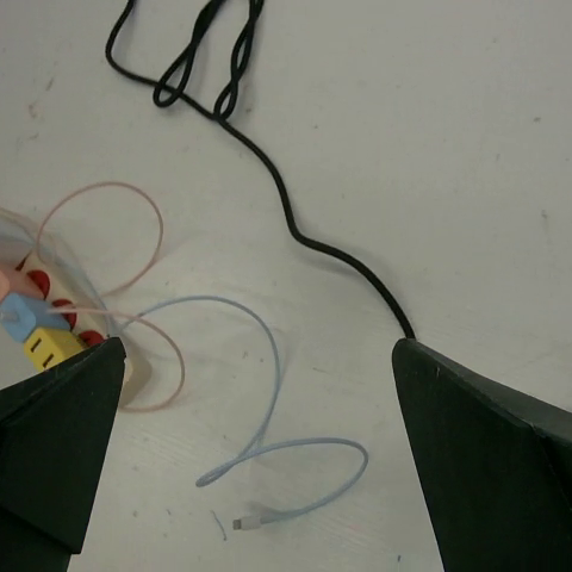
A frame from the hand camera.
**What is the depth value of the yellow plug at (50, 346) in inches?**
About 14.0 inches.

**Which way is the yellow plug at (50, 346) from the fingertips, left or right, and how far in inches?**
Left: 6.3 inches.

